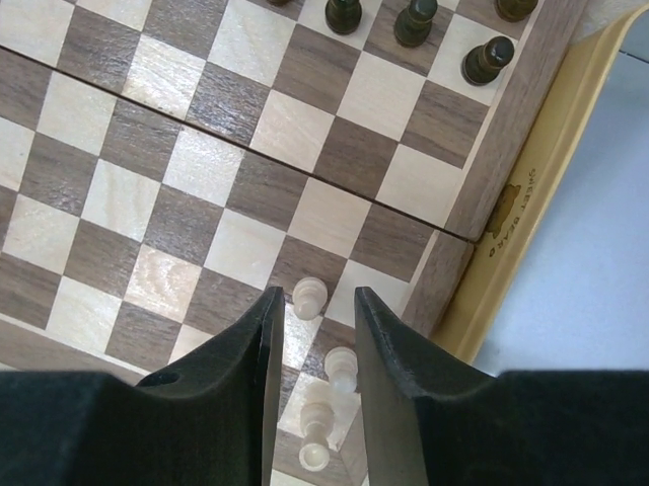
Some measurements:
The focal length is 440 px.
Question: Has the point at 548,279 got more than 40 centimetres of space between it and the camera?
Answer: no

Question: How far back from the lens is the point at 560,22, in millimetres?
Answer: It's 189 millimetres away.

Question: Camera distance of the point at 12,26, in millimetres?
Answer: Roughly 191 millimetres.

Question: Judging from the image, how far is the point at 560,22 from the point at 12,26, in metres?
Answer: About 0.237 metres, straight-line.

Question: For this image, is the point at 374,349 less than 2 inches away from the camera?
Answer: no

